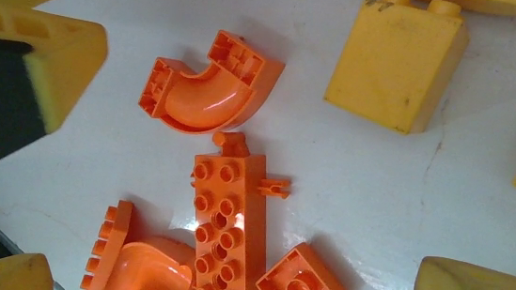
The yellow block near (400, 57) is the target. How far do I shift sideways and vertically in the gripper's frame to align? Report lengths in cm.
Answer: Right: 5.4 cm, up: 4.3 cm
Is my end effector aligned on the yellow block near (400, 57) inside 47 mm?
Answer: No
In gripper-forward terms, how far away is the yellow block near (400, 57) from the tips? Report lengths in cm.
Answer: Approx. 5.0 cm
